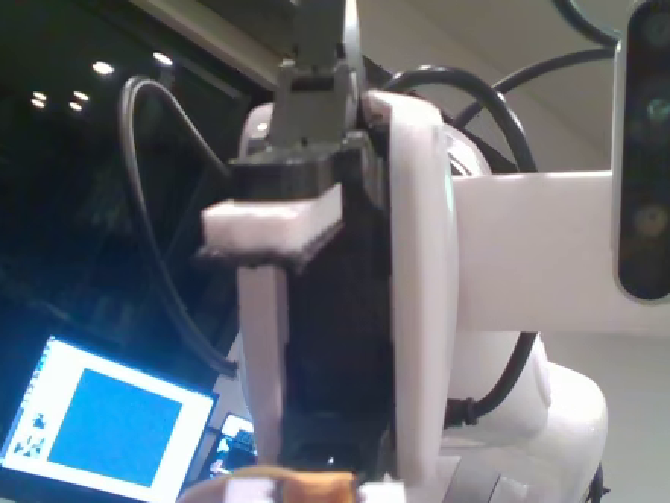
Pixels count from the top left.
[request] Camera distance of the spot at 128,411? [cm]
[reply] 230.8cm
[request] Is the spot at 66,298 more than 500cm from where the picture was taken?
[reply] no
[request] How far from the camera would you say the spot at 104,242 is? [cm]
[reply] 301.5cm
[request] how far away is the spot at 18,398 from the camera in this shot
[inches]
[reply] 83.6in
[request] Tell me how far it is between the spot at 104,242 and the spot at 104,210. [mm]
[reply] 103mm
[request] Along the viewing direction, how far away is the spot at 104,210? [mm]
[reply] 3018mm
